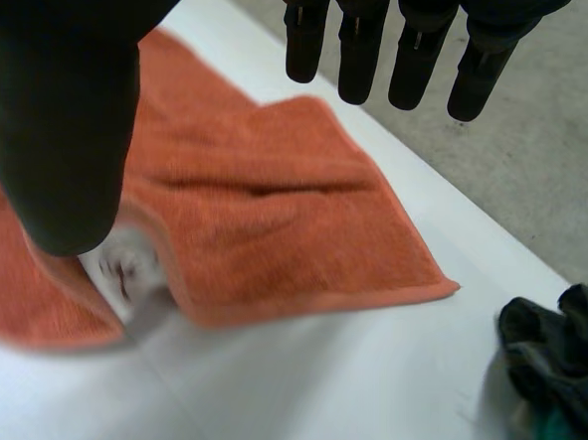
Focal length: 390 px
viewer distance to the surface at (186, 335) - 22.3 cm
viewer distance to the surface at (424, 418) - 25.8 cm
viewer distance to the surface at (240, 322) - 24.5 cm
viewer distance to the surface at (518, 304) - 34.6 cm
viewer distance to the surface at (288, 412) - 21.8 cm
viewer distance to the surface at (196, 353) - 21.8 cm
